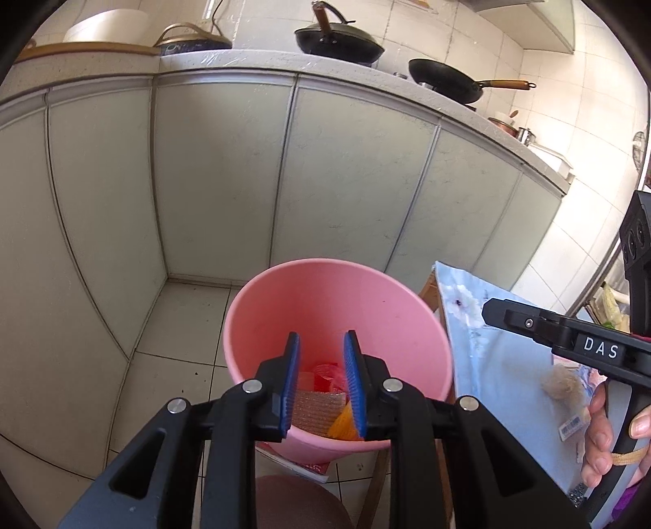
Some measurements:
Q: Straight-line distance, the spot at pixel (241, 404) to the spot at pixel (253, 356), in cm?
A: 19.3 cm or so.
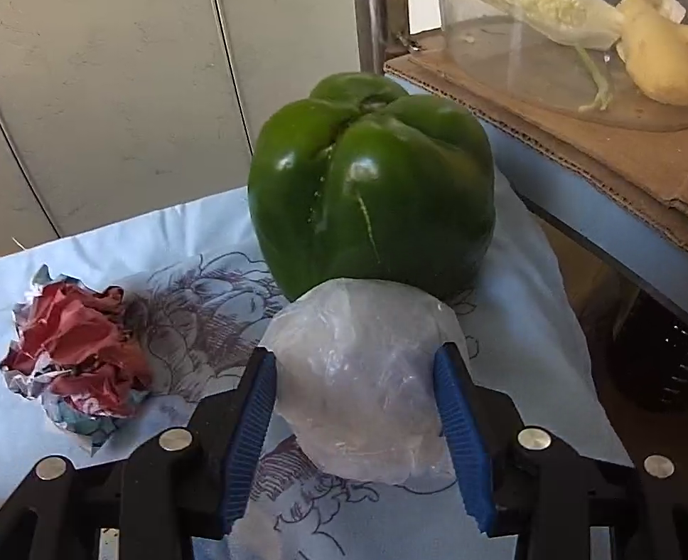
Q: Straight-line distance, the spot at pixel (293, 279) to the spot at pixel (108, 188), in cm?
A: 66.9 cm or so.
